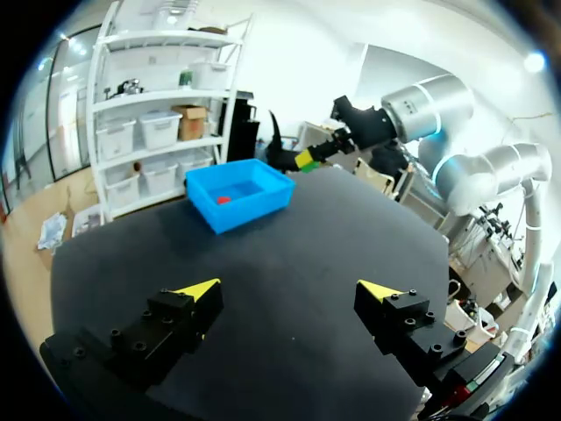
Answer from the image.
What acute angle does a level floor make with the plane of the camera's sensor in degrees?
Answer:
56°
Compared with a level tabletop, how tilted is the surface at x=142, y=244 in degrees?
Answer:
0°
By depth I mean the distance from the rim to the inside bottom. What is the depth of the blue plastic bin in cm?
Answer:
6.7 centimeters
